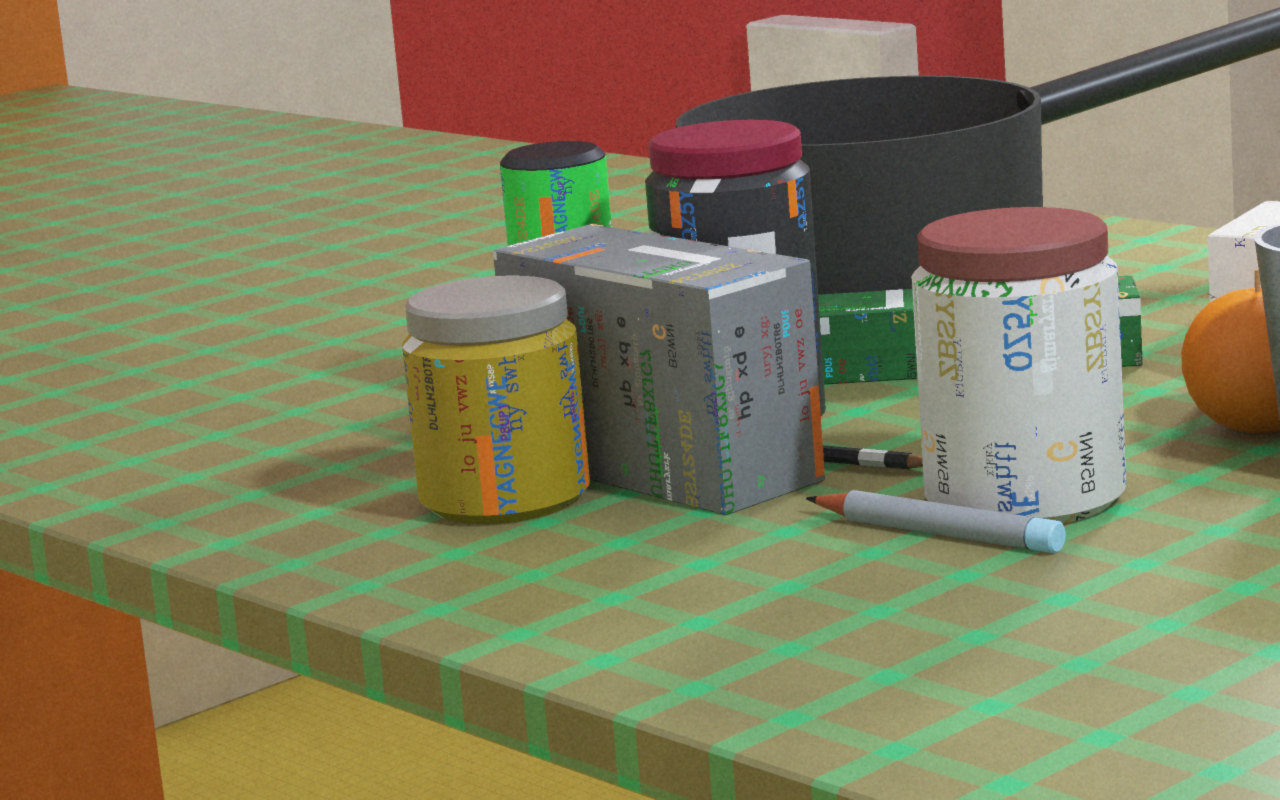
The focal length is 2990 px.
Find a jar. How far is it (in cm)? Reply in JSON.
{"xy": [1020, 363], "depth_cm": 126.1}
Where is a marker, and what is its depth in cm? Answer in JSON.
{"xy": [946, 520], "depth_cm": 127.6}
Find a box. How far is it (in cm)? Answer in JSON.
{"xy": [688, 363], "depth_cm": 133.1}
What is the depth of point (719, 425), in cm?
132.6
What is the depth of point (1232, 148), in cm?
365.1
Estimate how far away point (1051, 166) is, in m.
3.870
